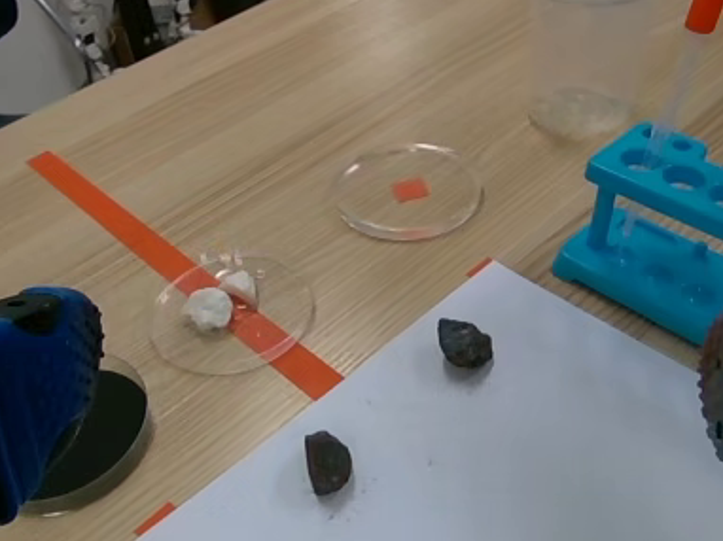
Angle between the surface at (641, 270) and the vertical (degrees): 81 deg
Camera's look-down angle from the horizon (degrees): 42 deg
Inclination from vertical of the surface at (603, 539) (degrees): 90 deg
